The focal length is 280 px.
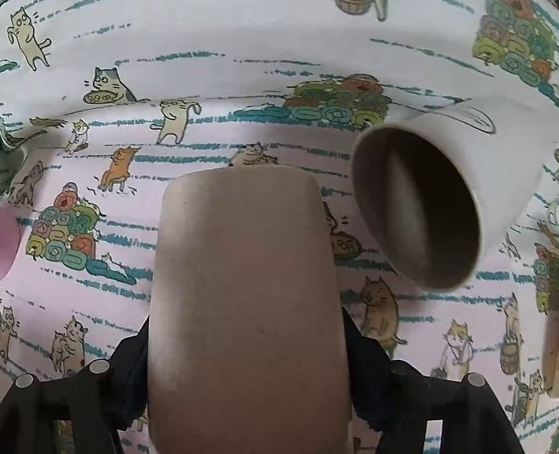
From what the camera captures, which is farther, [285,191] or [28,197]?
[28,197]

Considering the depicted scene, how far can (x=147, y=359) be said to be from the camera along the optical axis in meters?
0.076

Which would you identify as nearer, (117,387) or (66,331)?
(117,387)

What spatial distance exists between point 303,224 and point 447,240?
0.100 metres

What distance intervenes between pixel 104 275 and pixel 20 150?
198 mm

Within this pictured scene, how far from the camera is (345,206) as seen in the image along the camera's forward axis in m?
0.163

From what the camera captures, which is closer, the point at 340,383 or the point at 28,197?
the point at 340,383

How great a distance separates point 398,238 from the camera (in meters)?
0.151

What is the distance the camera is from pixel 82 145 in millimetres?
184

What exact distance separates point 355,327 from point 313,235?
3.8 cm

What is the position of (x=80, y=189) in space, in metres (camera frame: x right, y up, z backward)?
(-0.145, 0.030, -0.167)

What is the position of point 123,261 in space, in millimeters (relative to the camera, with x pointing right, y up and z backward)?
(-92, -20, -147)

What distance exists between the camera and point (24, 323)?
0.124 meters

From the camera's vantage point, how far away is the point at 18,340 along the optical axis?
0.388ft

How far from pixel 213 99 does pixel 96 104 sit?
0.277ft

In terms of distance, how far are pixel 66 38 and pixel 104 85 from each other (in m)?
0.044

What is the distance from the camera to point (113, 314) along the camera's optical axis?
0.437 feet

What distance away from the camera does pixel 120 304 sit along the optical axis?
13.6 centimetres

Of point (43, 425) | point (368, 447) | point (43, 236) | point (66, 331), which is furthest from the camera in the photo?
point (43, 236)

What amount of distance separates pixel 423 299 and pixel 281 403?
11.1 cm

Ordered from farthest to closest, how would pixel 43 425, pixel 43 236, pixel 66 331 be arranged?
pixel 43 236
pixel 66 331
pixel 43 425

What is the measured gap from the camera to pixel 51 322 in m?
0.127

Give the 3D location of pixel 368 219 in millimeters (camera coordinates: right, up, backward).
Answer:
(51, 4, -154)
